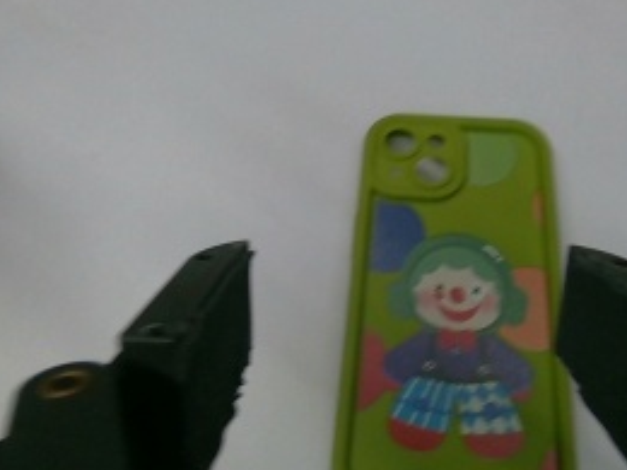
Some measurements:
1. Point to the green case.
456,321
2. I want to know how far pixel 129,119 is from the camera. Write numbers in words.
ten inches
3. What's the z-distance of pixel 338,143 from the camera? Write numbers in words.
nine inches
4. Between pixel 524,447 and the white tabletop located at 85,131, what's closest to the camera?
pixel 524,447
